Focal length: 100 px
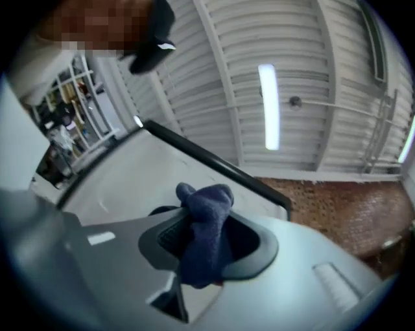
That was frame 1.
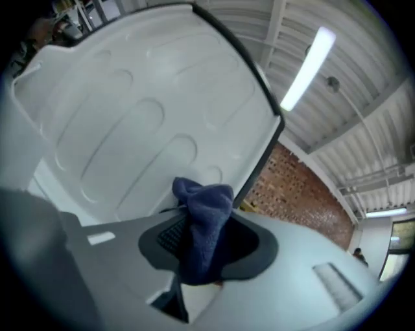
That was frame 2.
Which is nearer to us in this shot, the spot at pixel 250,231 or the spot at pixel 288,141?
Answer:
the spot at pixel 250,231
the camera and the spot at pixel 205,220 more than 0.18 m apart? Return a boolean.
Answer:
false
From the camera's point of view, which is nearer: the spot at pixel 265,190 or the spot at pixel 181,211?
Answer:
the spot at pixel 181,211
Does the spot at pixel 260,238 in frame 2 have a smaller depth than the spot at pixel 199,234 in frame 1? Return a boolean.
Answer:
true
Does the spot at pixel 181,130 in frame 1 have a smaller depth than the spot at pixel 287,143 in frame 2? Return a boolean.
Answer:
false
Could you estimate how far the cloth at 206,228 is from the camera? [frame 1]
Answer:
0.08 m
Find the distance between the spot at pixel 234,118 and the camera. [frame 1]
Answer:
1.56 m
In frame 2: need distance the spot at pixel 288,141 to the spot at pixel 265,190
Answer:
1.18 m
